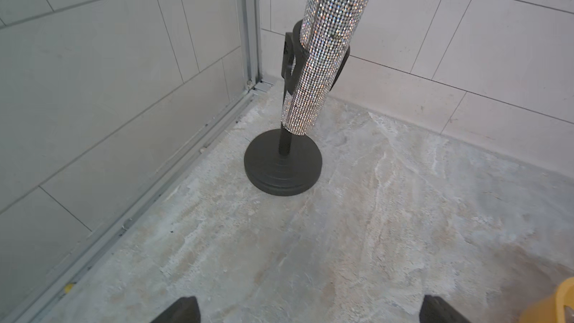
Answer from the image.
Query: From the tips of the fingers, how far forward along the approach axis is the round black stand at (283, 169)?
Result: 8.7 in more.
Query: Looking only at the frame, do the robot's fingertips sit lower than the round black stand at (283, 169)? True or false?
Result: True.
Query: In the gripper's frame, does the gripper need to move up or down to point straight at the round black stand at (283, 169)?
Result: Go down.
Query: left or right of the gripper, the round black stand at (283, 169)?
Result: Should be left.
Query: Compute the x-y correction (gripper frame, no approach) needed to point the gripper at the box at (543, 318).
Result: It's 8.1 in right and 4.6 in down.
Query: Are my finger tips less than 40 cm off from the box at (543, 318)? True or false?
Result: true
